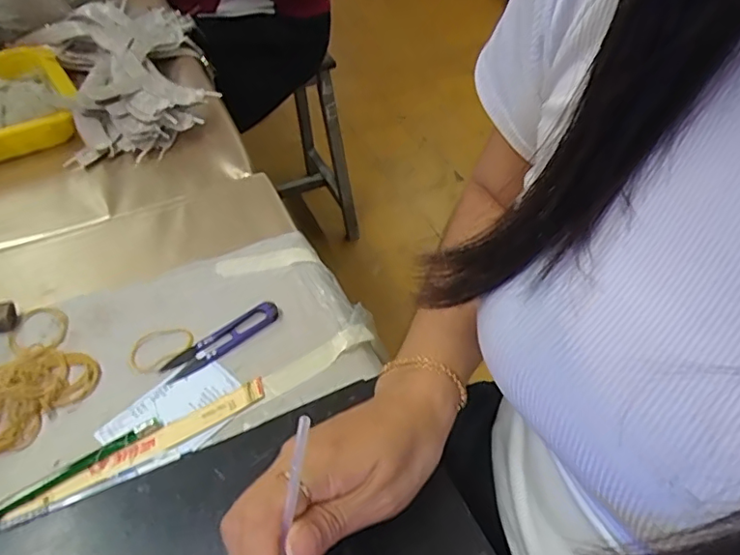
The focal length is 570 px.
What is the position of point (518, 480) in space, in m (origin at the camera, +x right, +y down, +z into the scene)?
(0.092, 0.125, 0.353)

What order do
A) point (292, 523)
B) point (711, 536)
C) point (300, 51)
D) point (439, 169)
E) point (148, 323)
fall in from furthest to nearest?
point (439, 169) > point (300, 51) > point (148, 323) > point (292, 523) > point (711, 536)

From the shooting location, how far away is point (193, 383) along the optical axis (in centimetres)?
43.2

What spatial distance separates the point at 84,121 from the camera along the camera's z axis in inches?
24.83

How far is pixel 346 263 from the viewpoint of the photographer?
5.156 feet

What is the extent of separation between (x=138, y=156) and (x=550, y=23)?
1.682ft

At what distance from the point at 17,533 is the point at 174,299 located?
0.711 feet

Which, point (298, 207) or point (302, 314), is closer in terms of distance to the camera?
point (302, 314)

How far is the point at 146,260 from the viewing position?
1.746 feet

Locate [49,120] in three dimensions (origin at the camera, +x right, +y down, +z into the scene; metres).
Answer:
(-0.346, -0.170, 0.617)

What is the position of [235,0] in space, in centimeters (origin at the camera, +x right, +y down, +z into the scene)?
(-24.3, -49.9, 103.0)

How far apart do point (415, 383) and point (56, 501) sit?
251 mm

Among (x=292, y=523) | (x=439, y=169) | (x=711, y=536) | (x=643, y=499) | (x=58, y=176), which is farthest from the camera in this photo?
(x=439, y=169)

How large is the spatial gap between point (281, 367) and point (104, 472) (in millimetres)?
138

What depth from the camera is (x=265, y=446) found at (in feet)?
1.165

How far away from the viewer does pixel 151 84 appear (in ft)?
2.097

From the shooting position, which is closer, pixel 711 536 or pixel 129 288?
pixel 711 536

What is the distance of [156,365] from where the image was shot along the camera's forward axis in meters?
0.442

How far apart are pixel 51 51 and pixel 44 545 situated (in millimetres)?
635

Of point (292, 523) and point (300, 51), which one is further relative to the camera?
point (300, 51)

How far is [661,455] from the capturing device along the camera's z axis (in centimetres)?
20.0

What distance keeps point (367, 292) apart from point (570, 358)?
1.307m

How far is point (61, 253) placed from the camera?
0.539 meters
